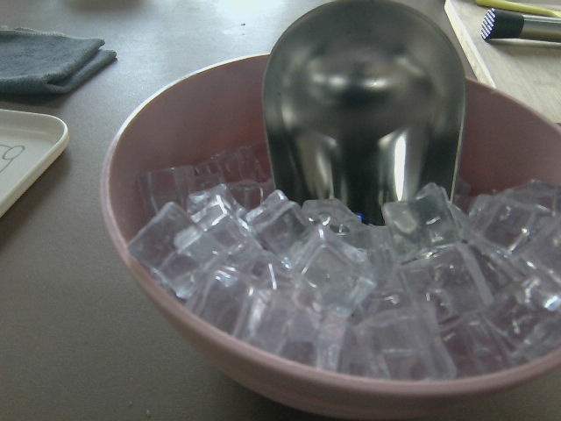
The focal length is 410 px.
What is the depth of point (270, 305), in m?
0.127
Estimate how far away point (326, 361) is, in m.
0.116
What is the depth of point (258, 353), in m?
0.104
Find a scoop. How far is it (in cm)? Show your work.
Pixel: (365, 79)
Opposite edges: (264, 112), (464, 112)
Size in pixels = 464 - 264 = 200 px
Actual size ≈ 9.9 cm
Distance = focal length * actual size / size in pixels = 410 * 9.9 / 200 = 20.3 cm
